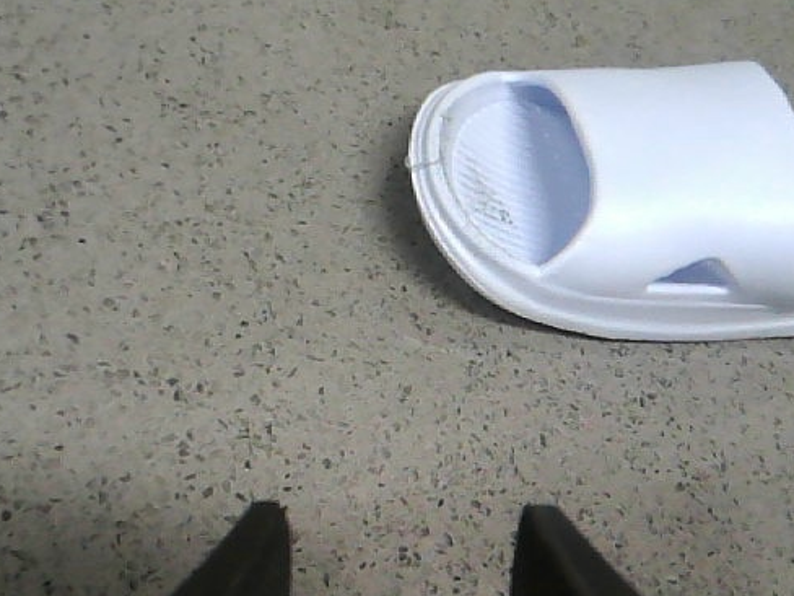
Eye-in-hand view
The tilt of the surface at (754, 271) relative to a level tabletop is 81°.
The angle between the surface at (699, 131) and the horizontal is 15°.
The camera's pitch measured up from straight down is 37°.
